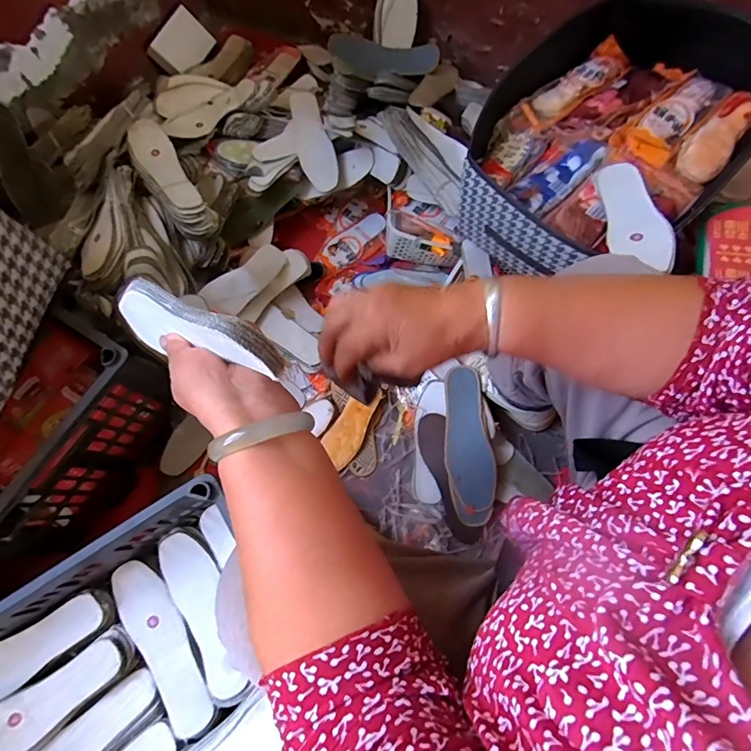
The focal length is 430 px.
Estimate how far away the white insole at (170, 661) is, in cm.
58.1
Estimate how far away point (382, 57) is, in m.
0.951
